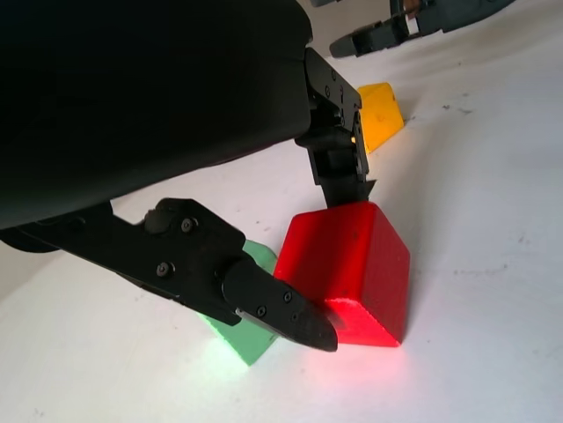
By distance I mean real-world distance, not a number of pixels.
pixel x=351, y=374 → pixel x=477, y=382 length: 53 mm
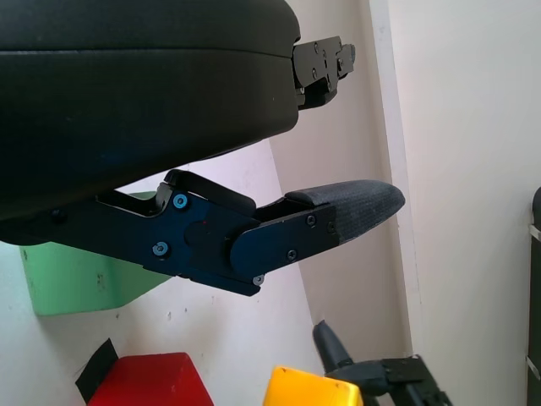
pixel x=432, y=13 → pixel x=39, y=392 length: 489 mm
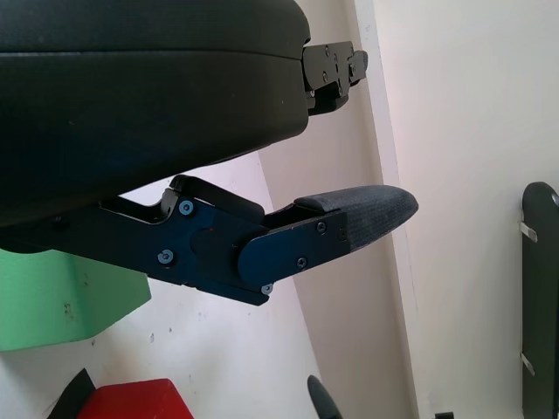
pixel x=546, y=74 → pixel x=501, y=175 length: 114 mm
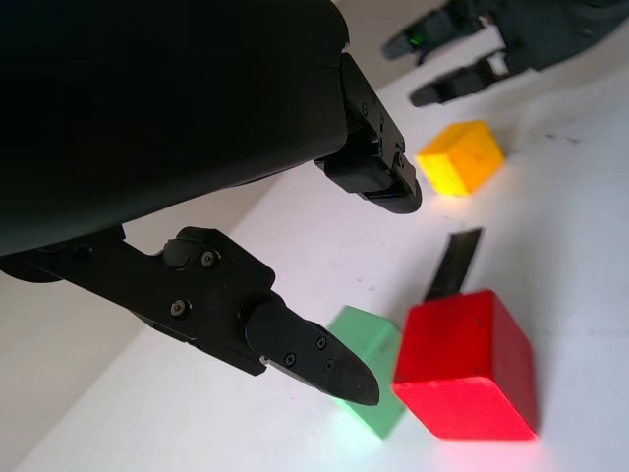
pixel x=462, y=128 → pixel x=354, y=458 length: 270 mm
